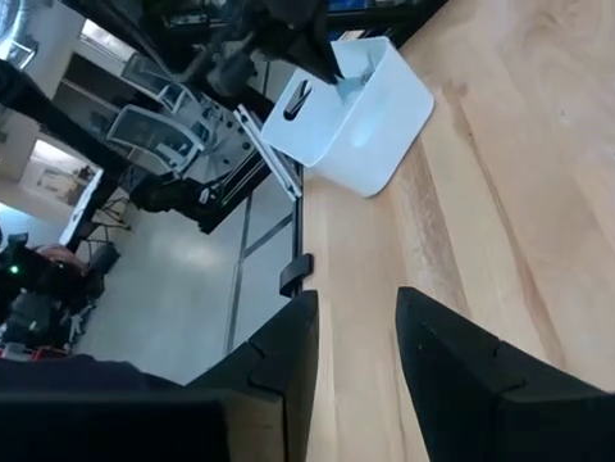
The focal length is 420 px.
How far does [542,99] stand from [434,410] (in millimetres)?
308

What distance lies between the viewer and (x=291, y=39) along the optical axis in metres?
0.37

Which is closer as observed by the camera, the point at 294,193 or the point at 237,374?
the point at 237,374

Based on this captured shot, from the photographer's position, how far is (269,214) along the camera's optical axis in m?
2.62

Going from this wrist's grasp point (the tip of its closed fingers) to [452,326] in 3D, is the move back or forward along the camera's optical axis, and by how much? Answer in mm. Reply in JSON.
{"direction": "back", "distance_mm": 29}

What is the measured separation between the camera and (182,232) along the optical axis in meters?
3.86

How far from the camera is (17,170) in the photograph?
171.33 inches

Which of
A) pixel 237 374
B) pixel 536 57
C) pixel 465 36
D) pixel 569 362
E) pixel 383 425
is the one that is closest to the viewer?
pixel 237 374

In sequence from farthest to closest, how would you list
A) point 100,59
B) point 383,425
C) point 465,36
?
1. point 100,59
2. point 465,36
3. point 383,425

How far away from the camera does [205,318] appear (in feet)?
8.84

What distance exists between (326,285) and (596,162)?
25.8 centimetres

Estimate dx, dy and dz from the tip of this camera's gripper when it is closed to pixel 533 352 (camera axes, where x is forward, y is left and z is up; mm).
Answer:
(130, -120, -52)

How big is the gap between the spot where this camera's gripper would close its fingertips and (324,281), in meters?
0.33

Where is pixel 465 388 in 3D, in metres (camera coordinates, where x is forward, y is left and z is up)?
(0.066, -0.026, -0.025)

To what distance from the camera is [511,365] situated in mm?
64

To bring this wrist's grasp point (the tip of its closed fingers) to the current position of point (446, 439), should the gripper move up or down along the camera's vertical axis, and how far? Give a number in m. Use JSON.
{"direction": "down", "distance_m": 0.018}

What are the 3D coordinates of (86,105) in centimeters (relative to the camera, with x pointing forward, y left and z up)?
(425.7, 225.5, 127.4)

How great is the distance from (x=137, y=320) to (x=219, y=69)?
12.731 ft

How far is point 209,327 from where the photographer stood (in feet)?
8.47

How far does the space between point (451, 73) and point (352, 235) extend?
0.19m

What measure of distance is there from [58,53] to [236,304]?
348.3 centimetres

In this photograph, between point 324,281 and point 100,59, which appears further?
point 100,59

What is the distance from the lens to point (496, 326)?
26.4 centimetres

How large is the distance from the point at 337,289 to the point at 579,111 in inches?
9.80

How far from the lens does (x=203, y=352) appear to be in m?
2.51

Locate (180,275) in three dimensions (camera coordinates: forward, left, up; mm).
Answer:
(3448, 1054, -367)

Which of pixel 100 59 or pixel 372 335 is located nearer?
pixel 372 335
